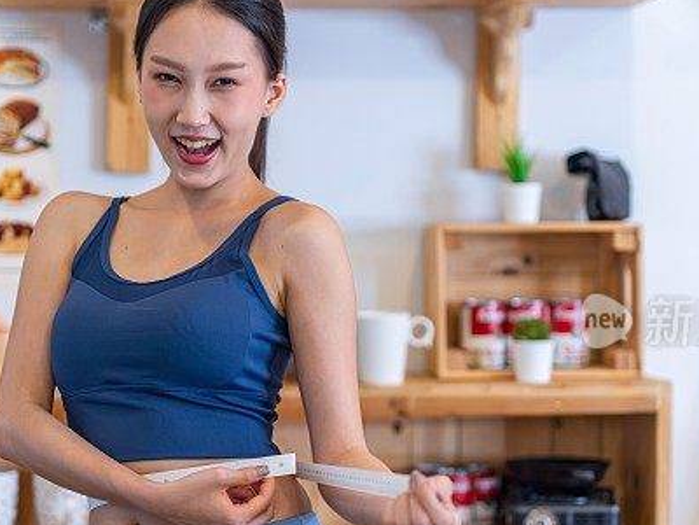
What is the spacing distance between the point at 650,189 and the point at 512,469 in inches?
24.4

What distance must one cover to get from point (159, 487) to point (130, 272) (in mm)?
256

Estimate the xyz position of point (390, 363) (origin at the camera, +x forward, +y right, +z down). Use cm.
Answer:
(304, 7, 18)

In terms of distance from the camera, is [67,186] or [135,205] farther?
[67,186]

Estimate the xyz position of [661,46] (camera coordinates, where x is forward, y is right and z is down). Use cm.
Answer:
(327, 60, -42)

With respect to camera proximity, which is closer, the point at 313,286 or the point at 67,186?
the point at 313,286

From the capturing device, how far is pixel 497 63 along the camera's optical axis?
3.14m

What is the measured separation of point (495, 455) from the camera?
10.6 ft

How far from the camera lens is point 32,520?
313 cm

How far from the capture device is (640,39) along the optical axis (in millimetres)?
3262

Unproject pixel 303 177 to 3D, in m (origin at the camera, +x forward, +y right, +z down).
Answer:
(3.19, -0.09, -0.16)

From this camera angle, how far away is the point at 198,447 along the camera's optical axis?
5.81ft

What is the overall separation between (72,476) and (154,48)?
0.47 meters

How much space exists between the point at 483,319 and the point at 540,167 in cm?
33

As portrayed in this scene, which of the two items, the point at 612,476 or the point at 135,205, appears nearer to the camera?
the point at 135,205

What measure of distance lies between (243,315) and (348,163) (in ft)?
4.76

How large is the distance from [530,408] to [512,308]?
22 cm

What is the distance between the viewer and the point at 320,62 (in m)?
3.18

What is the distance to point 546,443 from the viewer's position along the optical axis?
3.25 meters

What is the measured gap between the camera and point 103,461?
1750 mm

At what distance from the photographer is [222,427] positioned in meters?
1.78
